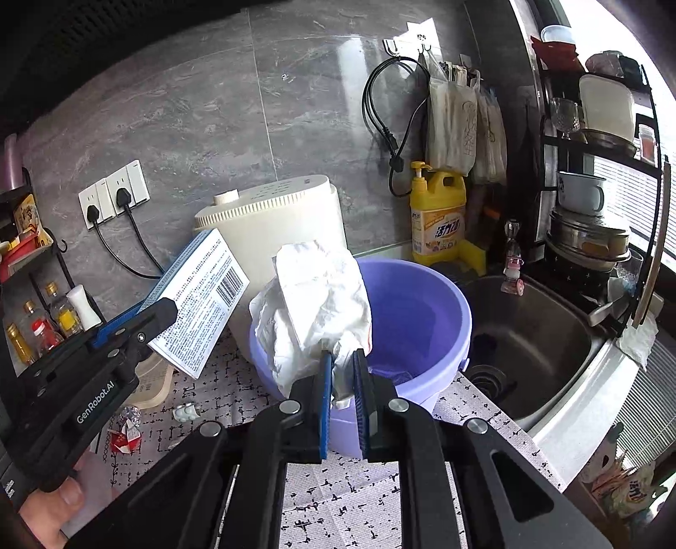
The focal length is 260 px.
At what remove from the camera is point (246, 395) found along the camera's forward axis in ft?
1.165

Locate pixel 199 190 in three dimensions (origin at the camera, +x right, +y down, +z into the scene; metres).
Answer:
(-0.266, -0.190, 0.422)

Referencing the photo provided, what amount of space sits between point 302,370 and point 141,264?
1.704ft

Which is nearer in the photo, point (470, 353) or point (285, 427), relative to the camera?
point (285, 427)

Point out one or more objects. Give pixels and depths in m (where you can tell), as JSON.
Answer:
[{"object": "yellow detergent bottle", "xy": [439, 216], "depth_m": 0.521}, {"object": "dish rack", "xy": [605, 153]}, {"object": "crumpled white tissue", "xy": [315, 308], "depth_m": 0.136}, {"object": "bucket", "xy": [418, 321], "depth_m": 0.291}, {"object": "small white scrap", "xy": [186, 411], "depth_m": 0.308}, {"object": "steel sink", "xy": [532, 338], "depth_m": 0.475}]

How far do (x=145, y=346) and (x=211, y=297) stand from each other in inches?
2.89

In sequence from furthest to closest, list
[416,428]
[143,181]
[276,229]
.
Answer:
[143,181] > [276,229] > [416,428]

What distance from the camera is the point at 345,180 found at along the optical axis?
506 mm

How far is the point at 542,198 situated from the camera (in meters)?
0.448

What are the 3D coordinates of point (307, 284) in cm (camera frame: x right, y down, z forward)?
(-1.6, -0.3, 14.0)

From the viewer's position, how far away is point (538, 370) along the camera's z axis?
1.431ft

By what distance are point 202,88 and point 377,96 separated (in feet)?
1.164

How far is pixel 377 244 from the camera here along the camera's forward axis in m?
0.599

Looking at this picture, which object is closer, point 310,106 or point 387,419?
point 387,419

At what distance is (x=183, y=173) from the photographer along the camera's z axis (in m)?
0.395

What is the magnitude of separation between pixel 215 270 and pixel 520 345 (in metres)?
0.635

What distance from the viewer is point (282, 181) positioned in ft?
1.327

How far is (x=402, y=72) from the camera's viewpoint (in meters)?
0.413
